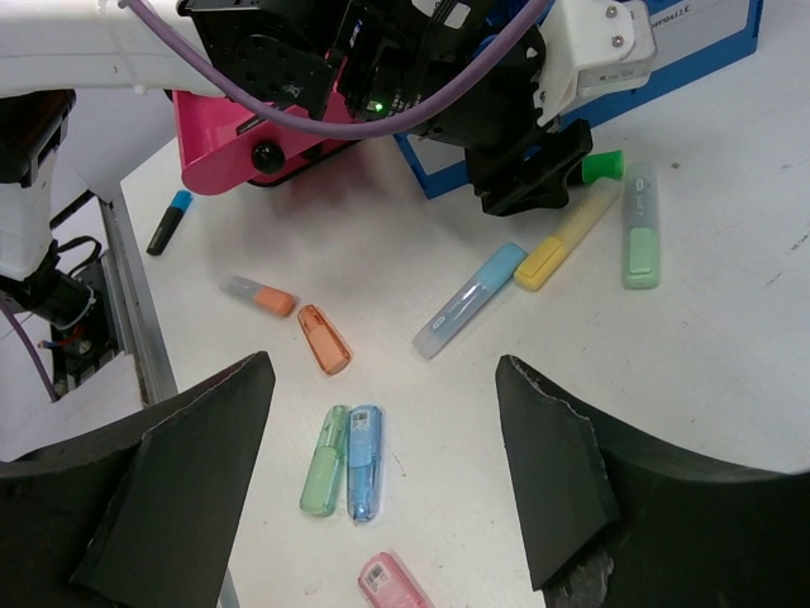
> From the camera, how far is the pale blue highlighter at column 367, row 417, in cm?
38.4 centimetres.
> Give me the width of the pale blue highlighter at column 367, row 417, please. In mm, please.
24 millimetres.
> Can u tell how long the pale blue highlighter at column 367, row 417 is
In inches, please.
3.3 inches.
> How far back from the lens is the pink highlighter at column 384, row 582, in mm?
314 millimetres.
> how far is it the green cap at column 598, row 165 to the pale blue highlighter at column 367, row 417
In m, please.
0.284 metres.
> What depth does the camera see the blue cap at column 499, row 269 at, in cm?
40.4 centimetres.
